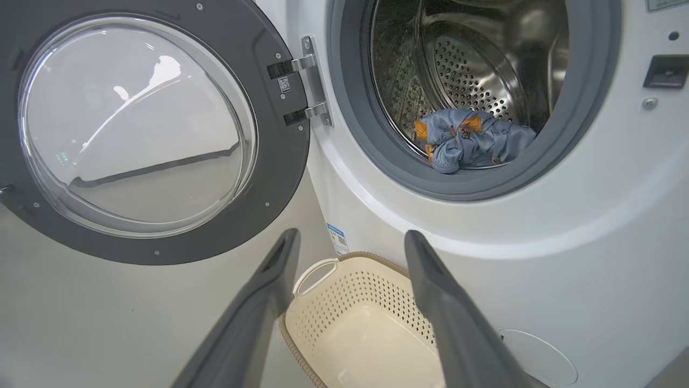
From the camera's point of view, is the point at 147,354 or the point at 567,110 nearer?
the point at 567,110

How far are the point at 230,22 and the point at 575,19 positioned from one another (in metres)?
0.359

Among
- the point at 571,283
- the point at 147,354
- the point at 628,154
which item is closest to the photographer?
the point at 628,154

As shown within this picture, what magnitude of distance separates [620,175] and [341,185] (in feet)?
1.197

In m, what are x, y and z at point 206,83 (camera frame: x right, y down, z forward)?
(-0.186, -0.146, 0.344)

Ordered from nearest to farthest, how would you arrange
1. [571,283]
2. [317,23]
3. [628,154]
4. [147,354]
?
[628,154] < [571,283] < [317,23] < [147,354]

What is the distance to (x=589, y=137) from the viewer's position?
0.672ft

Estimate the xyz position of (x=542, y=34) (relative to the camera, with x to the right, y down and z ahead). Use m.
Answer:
(0.345, -0.279, 0.445)

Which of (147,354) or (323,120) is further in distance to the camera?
(147,354)

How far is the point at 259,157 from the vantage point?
41.7cm

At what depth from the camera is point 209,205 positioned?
42.7cm

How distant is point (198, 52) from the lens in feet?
1.078

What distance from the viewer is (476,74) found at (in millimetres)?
532

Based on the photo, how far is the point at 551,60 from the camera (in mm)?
449

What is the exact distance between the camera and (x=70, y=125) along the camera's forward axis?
11.82 inches

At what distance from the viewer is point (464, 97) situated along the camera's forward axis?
21.88 inches

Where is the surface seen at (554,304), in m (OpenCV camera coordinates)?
(0.225, 0.120, 0.277)

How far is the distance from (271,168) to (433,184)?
0.839 feet

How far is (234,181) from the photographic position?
421 millimetres

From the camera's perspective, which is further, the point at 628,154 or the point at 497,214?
the point at 497,214

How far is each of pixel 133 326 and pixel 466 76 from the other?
37.82 inches

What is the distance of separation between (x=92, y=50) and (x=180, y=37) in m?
0.097

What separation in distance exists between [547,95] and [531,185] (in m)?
0.326
